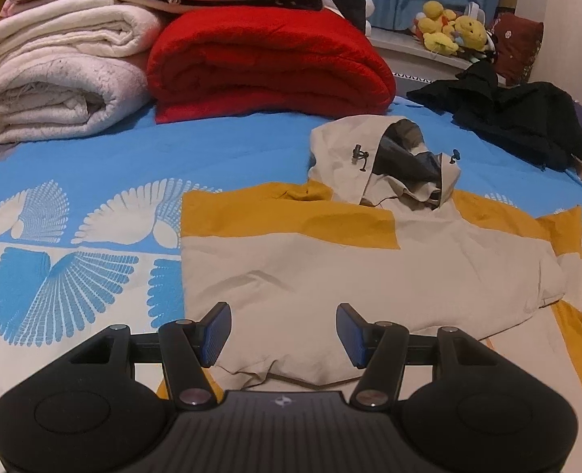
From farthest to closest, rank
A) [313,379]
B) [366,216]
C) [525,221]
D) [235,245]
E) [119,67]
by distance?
[119,67]
[525,221]
[366,216]
[235,245]
[313,379]

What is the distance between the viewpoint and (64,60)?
43.7cm

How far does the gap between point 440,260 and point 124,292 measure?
0.407 m

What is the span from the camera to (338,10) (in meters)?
0.662

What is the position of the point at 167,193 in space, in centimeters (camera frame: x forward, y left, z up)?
(44.2, 19.5, 6.8)

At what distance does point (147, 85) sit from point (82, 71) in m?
0.162

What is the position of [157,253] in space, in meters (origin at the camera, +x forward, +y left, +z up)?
(0.357, 0.171, -0.022)

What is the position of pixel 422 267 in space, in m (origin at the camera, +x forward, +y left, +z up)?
(0.361, -0.171, -0.039)

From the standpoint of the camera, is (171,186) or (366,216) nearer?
(366,216)

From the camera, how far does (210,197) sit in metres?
0.396

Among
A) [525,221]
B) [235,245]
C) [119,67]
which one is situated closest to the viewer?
[235,245]

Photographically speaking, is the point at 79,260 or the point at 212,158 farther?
the point at 212,158

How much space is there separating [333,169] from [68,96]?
646 millimetres

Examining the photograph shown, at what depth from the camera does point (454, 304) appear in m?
0.327

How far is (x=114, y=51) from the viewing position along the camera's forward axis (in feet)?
1.665

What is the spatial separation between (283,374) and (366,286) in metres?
0.147

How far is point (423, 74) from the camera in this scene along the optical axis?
103.4 cm

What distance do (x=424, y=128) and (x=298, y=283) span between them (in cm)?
60.4

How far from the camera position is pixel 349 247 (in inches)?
14.18

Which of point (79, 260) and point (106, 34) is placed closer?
point (79, 260)

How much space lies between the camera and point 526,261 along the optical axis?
37.0cm

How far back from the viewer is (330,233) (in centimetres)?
35.8

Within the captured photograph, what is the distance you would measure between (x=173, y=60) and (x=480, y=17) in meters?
1.694
